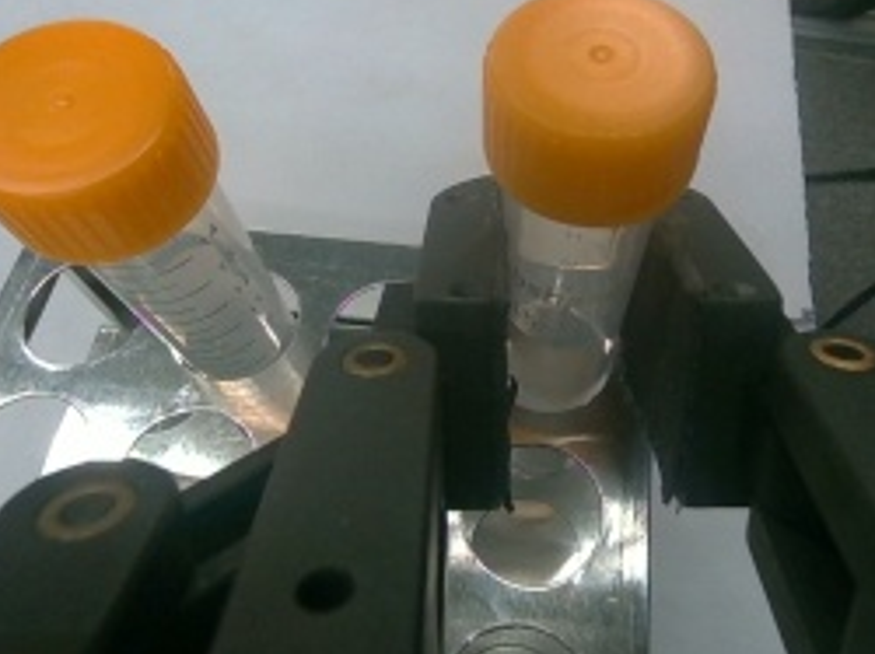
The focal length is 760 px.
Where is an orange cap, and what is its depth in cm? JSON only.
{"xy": [82, 138], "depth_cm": 6.6}
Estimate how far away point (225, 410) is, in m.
0.10
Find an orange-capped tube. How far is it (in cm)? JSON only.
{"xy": [600, 71], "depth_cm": 6.2}
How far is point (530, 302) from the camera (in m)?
0.08
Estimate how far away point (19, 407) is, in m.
0.11
